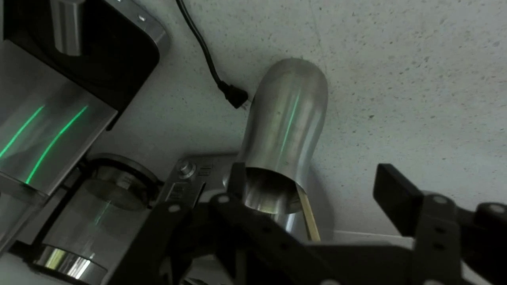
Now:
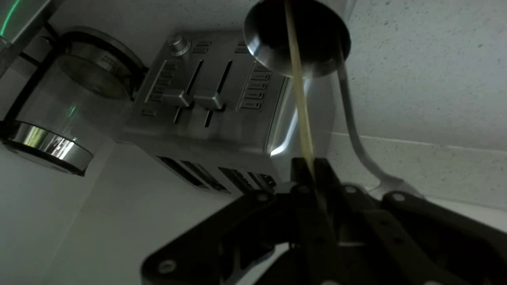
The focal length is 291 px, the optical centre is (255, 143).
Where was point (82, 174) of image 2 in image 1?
out of view
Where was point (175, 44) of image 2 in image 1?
[182, 169]
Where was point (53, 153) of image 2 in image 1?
[70, 273]
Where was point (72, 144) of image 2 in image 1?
[88, 262]
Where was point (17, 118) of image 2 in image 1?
[43, 241]
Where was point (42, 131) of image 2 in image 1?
[62, 253]
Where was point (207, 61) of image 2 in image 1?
[209, 182]
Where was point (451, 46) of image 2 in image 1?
[419, 160]
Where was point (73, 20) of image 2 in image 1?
[100, 148]
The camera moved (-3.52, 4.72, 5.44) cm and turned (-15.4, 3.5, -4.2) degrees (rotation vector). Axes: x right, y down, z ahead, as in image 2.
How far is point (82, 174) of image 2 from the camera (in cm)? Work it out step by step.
Same point in image 1: out of view, so can't triangulate
Depth by eye ≈ 54.1 cm
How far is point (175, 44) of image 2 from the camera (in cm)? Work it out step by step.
Same point in image 1: (182, 169)
Lens distortion: small
With the camera's turn undone = (182, 169) rotated by (15.4, -3.5, 4.2) degrees = (163, 84)
Parallax in y = 84 - 44 = 40 px
Pixels from centre = 84 - 143 = -59 px
Depth = (focal length * move down - pixels from centre * move ahead) / parallax = (291 * 4.72 - (-59) * 5.44) / 40 = (1373.52 - (-320.96)) / 40 = 1694.48 / 40 = 42.4 cm
